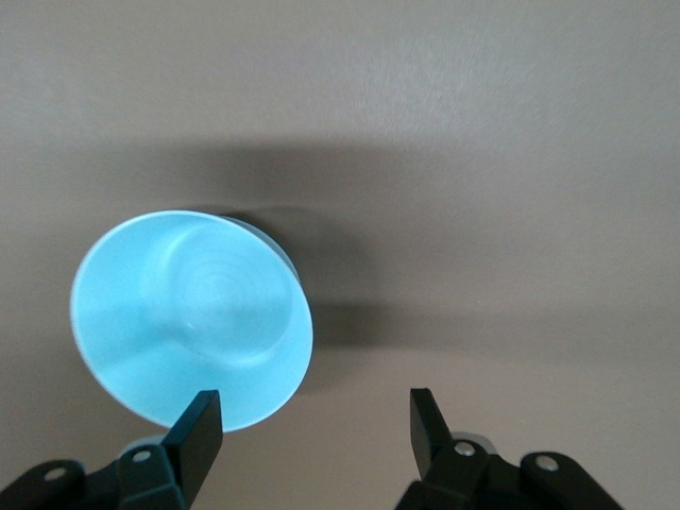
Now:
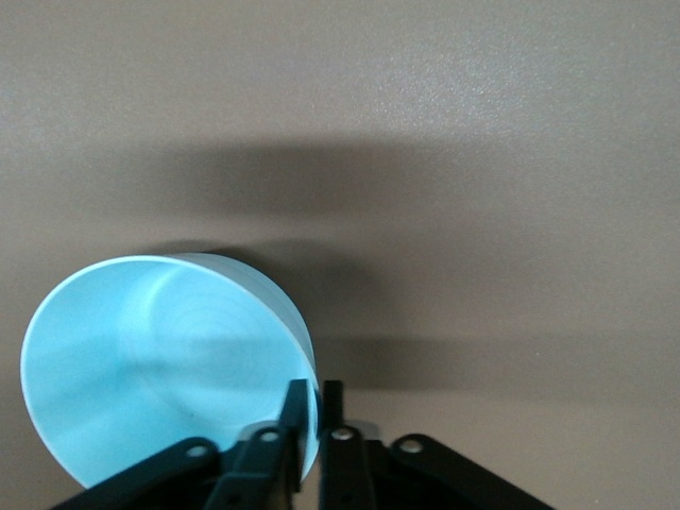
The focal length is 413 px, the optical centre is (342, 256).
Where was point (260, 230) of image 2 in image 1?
[263, 198]
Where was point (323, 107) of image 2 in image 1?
[317, 101]
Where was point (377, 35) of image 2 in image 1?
[362, 47]
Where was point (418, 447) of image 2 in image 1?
on the gripper
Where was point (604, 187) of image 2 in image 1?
[530, 172]
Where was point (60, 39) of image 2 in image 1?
[102, 35]
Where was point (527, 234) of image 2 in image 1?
[473, 207]
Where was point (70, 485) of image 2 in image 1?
[90, 415]
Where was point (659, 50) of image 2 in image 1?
[569, 71]
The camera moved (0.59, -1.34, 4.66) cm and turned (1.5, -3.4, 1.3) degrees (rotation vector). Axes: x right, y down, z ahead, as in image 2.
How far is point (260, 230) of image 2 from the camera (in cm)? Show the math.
Match in image 1: (263, 198)
Lens distortion: small
Without the rotation = (263, 198) rotated by (-1.5, 3.4, -1.3) degrees = (287, 211)
Shift in x = 287 - 260 = 27 px
Pixels from centre = 287 - 342 = -55 px
Depth = (focal length * move right - pixels from centre * move ahead) / shift = (413 * 0.59 - (-55) * 4.66) / 27 = (243.67 - (-256.3)) / 27 = 499.97 / 27 = 18.5 cm
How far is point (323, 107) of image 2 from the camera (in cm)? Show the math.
Match in image 1: (317, 101)
Lens distortion: small
Without the rotation = (317, 101) rotated by (-1.5, 3.4, -1.3) degrees = (338, 114)
Shift in x = 338 - 323 = 15 px
Pixels from centre = 338 - 342 = -4 px
Depth = (focal length * move right - pixels from centre * move ahead) / shift = (413 * 0.59 - (-4) * 4.66) / 15 = (243.67 - (-18.64)) / 15 = 262.31 / 15 = 17.5 cm
